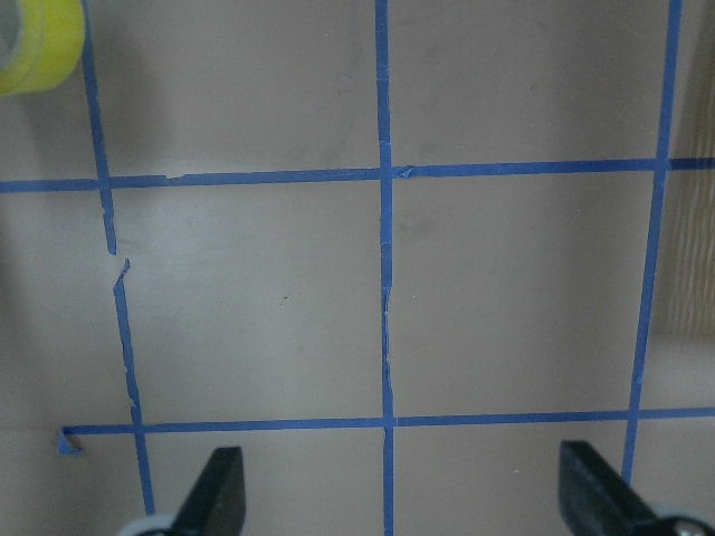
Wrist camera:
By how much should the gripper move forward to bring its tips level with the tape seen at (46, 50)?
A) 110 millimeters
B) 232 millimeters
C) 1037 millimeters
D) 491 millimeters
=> B
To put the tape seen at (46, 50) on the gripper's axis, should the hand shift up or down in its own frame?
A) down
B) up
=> B
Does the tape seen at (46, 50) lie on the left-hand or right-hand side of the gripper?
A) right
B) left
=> B
